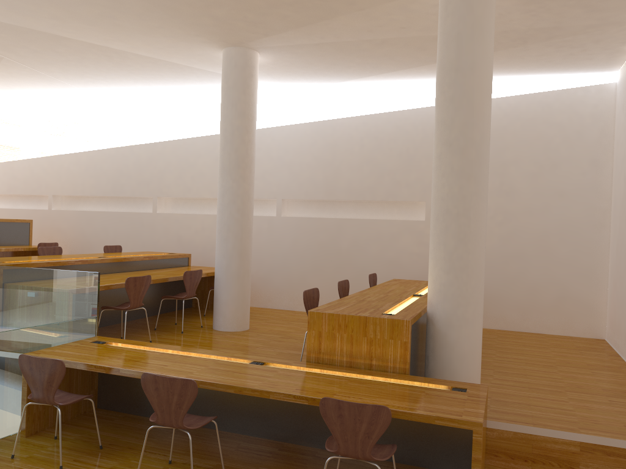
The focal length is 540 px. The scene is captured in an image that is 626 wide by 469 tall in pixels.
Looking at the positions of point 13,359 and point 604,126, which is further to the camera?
point 604,126

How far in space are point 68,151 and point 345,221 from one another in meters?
5.29

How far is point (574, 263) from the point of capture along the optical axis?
6.71m

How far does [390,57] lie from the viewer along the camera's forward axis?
6.23 m

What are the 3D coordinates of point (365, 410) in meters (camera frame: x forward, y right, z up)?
(2.79, 0.27, -0.91)

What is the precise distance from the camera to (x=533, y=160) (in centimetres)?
687

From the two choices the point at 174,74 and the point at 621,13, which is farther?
the point at 174,74

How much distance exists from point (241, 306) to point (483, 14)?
3.93 meters

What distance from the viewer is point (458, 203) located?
4.06 metres

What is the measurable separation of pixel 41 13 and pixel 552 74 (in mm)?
5911

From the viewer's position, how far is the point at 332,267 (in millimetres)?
7778

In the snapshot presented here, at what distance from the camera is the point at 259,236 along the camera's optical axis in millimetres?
8171

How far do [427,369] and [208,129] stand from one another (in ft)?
18.9

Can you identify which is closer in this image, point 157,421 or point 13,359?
point 157,421

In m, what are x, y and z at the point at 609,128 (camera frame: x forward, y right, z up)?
(6.58, 3.60, 1.29)

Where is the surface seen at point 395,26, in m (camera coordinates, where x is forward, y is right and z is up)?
(5.26, 0.80, 2.02)

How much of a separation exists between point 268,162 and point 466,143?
4.49 meters

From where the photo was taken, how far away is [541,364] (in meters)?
5.16

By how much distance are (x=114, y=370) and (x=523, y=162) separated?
216 inches

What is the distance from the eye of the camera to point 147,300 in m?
6.97

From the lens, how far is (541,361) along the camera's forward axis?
5.29 metres

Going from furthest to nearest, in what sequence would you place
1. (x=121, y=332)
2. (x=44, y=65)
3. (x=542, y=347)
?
(x=44, y=65), (x=542, y=347), (x=121, y=332)

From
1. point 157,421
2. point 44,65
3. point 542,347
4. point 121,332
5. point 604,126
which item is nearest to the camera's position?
point 157,421
